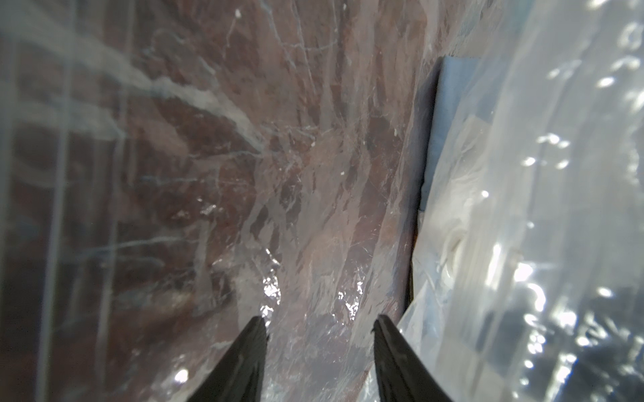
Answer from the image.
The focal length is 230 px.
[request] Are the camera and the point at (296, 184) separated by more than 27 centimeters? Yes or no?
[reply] No
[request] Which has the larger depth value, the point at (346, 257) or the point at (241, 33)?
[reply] The point at (346, 257) is more distant.
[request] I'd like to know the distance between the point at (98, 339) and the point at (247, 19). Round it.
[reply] Looks like 11 centimeters.
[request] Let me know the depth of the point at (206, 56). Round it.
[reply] It's roughly 7 centimeters from the lens.
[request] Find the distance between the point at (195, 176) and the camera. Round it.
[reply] Looks like 8 centimeters.
